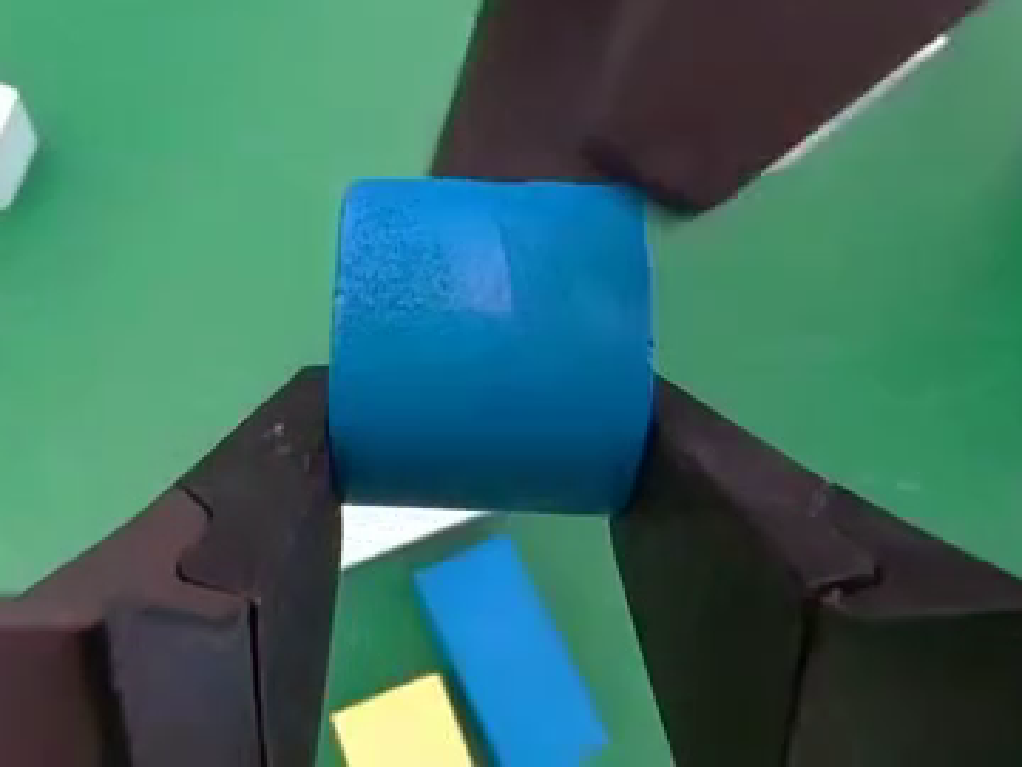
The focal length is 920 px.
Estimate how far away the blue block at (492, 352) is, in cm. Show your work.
Actual size ≈ 3.3 cm
Opposite edges: (485, 510), (500, 184)
Size in the image = sqrt((500 - 485)^2 + (510 - 184)^2) = 326 px
Depth = focal length * actual size / size in the image = 920 * 3.3 / 326 = 9.3 cm
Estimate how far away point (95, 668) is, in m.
0.038
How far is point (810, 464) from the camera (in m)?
0.288
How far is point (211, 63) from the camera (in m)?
0.333
